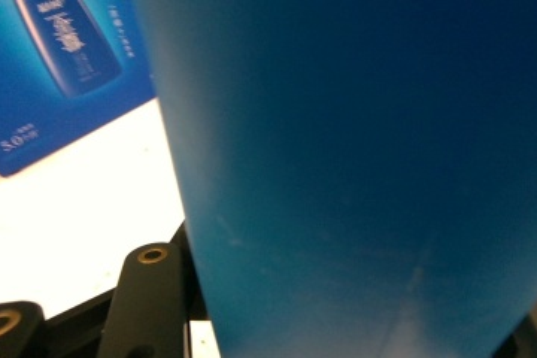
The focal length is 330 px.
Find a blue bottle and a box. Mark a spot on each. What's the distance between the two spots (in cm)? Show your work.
Blue bottle: pixel (69, 41), depth ≈ 31.4 cm
Box: pixel (61, 72), depth ≈ 32.3 cm
Offset across the image ≈ 3.1 cm
Depth offset = 32.3 − 31.4 = 0.9 cm
Total distance = √(offset across the image² + depth offset²) = √(3.1² + 0.9²) = 3.2 cm
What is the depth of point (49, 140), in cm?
34.6
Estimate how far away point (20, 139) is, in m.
0.324
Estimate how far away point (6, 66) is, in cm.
29.0
